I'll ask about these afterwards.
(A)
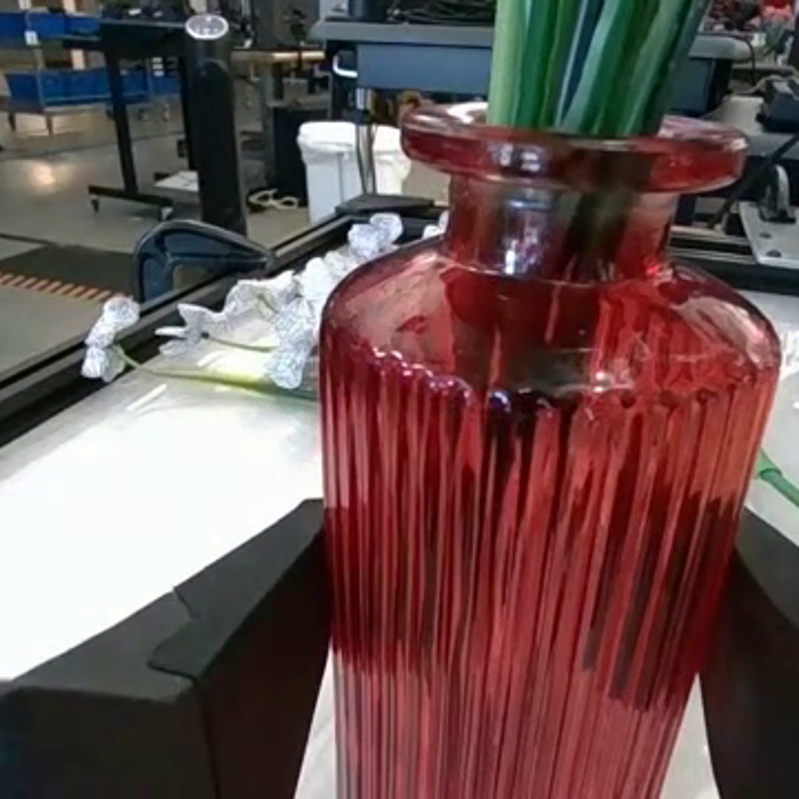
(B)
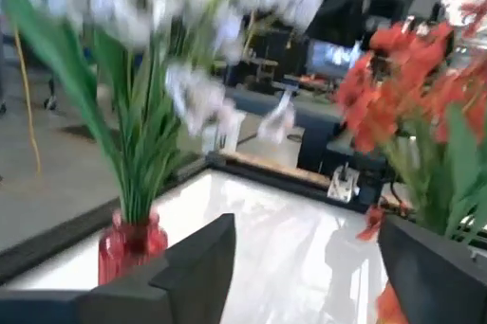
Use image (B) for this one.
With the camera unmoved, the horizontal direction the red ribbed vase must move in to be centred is right.
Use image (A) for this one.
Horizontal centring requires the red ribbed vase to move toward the left.
